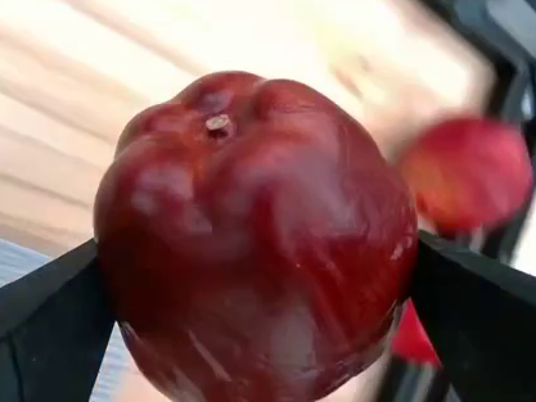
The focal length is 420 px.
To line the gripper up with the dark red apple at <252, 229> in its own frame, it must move 2.1 cm up.
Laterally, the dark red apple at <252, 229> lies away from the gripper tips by 0.7 cm left.
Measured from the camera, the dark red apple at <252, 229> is 7.3 cm away.
